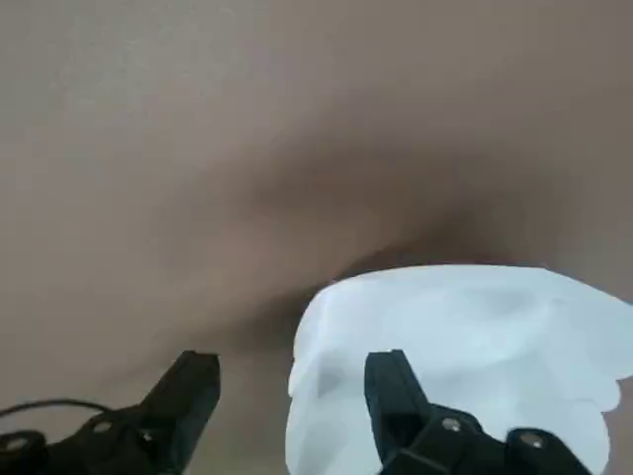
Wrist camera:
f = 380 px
[INFO] distance from camera to point x=68, y=283: 6.8 inches
[INFO] point x=288, y=328 observed depth: 7.4 inches
[INFO] point x=150, y=37 depth estimate: 5.6 inches
